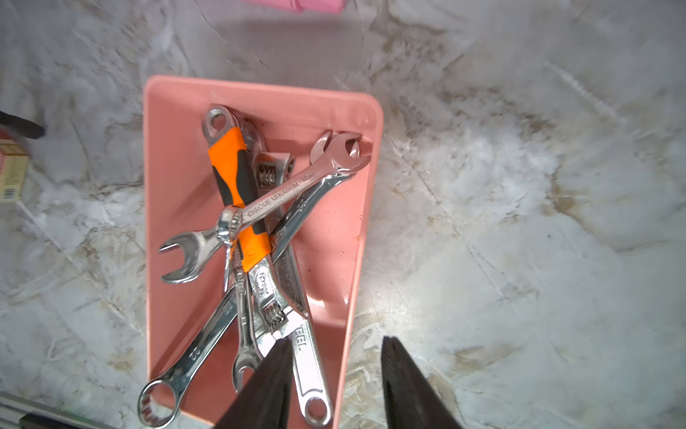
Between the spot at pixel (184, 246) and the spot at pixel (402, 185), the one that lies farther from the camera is the spot at pixel (402, 185).
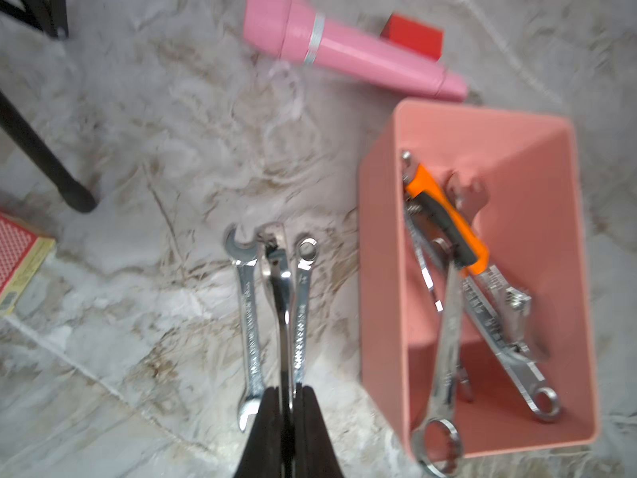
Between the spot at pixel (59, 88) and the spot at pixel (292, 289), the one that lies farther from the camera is the spot at pixel (59, 88).
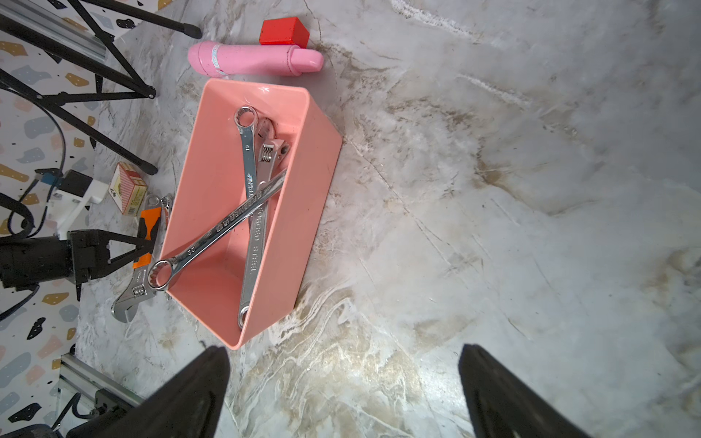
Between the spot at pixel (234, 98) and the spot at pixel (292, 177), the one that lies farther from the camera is the spot at pixel (234, 98).
